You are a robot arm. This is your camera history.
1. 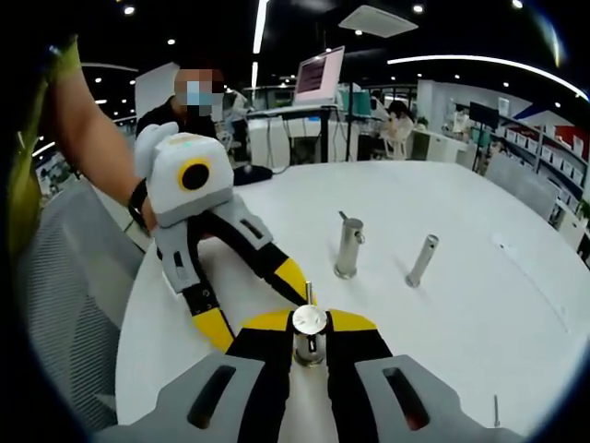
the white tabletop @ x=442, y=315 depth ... 148 mm
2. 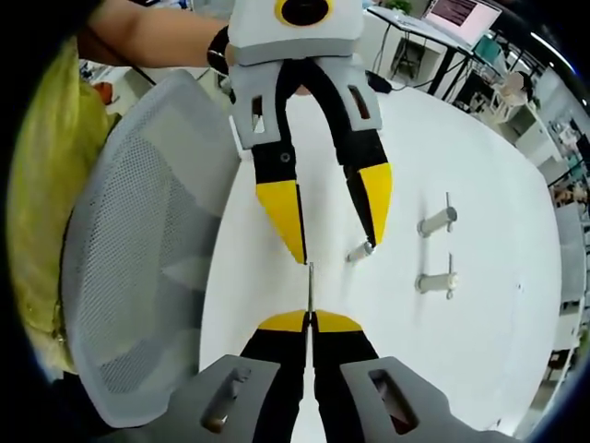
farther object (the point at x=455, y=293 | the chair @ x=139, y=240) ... The point at x=455, y=293
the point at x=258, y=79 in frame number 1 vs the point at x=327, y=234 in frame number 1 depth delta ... 3926 mm
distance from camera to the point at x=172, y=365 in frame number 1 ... 107 mm
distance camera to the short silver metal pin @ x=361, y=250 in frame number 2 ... 176 mm
